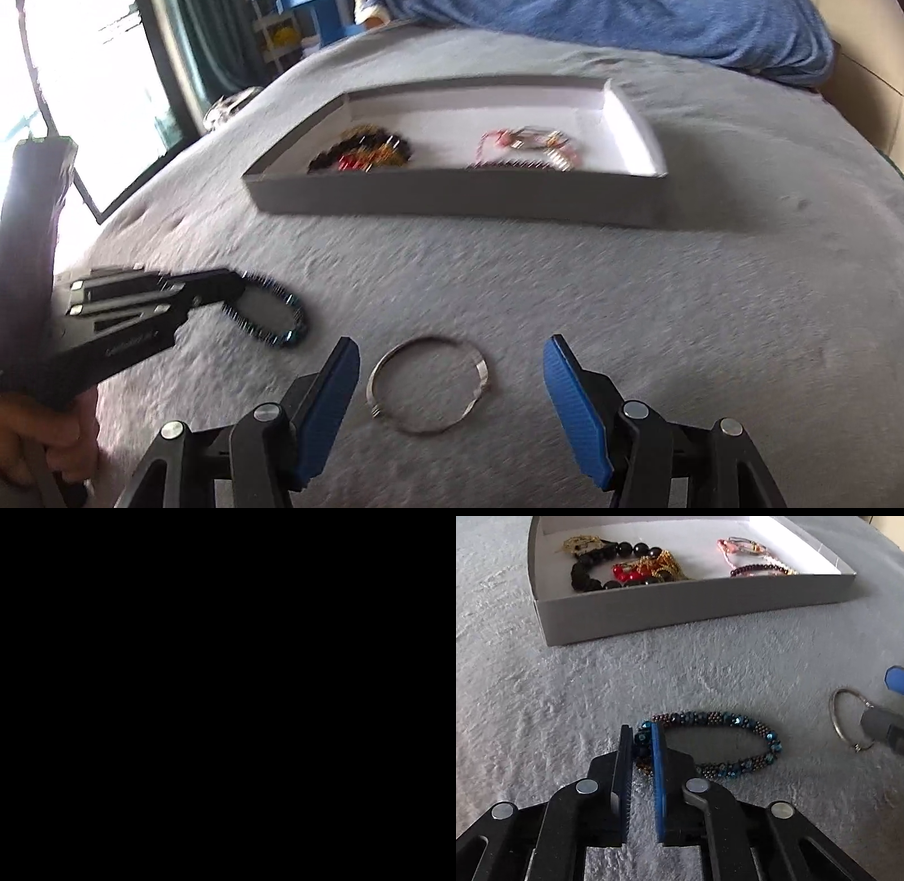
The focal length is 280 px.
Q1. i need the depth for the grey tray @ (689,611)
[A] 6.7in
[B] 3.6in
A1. A

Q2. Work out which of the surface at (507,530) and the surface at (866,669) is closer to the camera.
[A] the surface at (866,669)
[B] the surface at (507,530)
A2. A

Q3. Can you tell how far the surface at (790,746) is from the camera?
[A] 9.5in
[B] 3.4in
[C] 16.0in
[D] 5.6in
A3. D

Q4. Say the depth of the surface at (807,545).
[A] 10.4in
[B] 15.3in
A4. A

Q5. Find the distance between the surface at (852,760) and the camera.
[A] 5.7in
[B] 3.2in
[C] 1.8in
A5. A

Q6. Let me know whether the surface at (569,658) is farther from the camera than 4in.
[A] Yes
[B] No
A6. A

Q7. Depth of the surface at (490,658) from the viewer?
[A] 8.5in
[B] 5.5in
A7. B

